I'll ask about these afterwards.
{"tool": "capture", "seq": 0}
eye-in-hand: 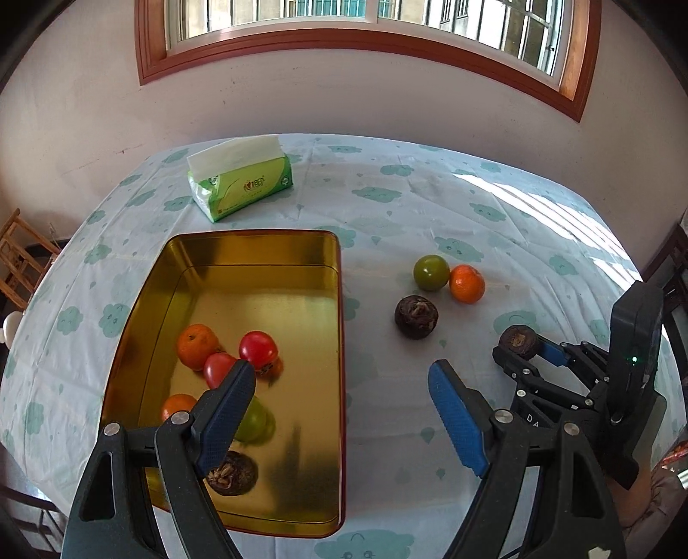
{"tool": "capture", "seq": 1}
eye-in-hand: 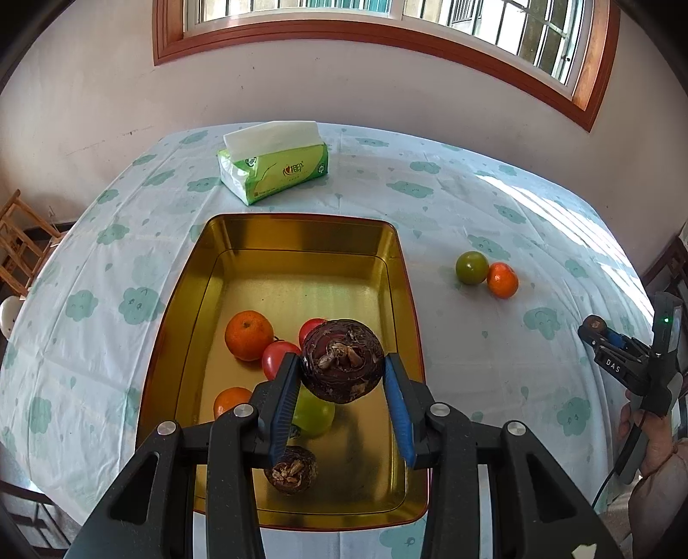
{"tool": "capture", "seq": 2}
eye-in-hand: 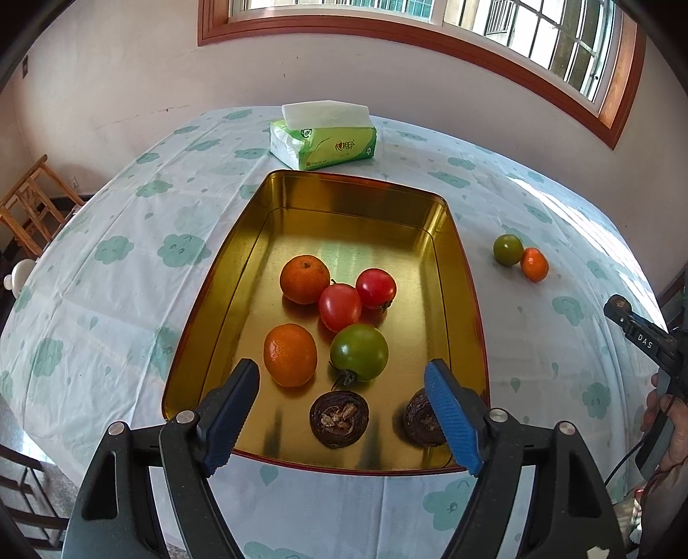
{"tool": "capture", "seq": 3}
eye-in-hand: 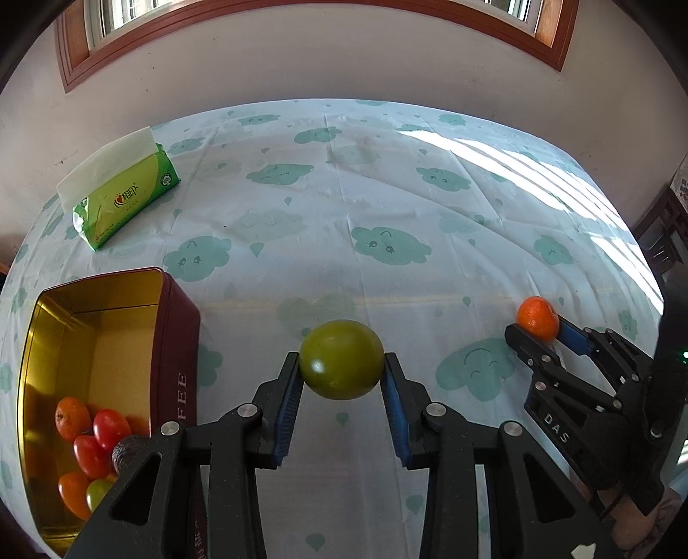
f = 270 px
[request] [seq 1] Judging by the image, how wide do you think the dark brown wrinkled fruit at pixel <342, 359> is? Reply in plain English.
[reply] It measures about 35 millimeters.
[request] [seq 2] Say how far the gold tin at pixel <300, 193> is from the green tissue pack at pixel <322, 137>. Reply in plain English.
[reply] About 111 millimeters, straight-line.
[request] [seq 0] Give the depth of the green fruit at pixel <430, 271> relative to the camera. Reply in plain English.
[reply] Somewhere near 242 millimeters.
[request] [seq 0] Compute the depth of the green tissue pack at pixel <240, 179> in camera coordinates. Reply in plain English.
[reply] It's 303 millimeters away.
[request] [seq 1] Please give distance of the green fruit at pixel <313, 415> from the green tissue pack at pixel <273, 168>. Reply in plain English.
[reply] About 279 millimeters apart.
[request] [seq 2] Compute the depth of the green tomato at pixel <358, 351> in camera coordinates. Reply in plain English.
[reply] I'd say 154 millimeters.
